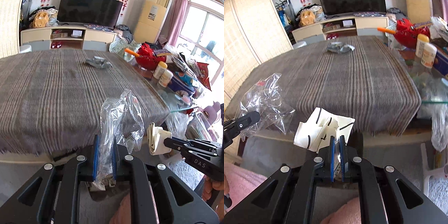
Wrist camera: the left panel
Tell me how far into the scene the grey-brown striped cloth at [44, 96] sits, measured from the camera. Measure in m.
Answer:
about 0.235m
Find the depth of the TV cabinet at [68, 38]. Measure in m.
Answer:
about 1.188m
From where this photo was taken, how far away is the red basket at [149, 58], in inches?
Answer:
about 19.9in
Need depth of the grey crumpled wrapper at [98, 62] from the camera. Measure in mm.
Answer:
about 395mm
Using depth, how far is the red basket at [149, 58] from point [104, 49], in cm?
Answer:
about 123.1cm
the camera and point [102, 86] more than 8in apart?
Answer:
yes
